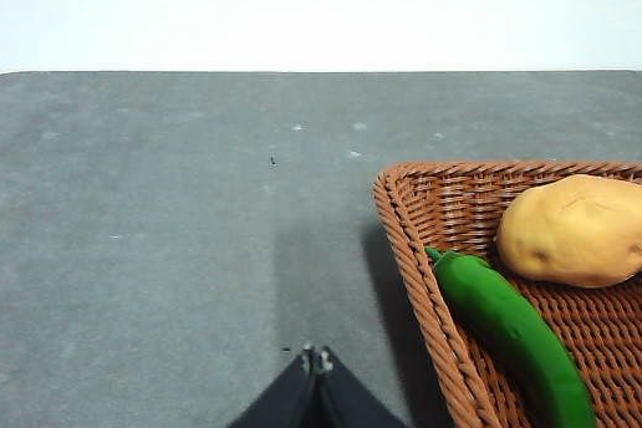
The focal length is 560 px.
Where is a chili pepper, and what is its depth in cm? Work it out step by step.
Position in the image: (502, 319)
Opposite edges: (502, 364), (553, 331)
Apparent size = sqrt((553 - 502)^2 + (364 - 331)^2) = 61 px
True size: about 2.8 cm
Distance from the camera = focal length * true size / apparent size = 560 * 2.8 / 61 = 25.7 cm
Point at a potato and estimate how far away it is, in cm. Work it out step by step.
Position in the image: (582, 229)
Opposite edges: (583, 176), (583, 286)
Apparent size = 286 - 176 = 110 px
True size: about 6.3 cm
Distance from the camera = focal length * true size / apparent size = 560 * 6.3 / 110 = 32.1 cm
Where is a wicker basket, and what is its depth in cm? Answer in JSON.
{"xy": [635, 339], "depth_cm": 29.9}
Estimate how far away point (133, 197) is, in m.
0.441
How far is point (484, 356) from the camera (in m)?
0.281
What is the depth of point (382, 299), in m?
0.345
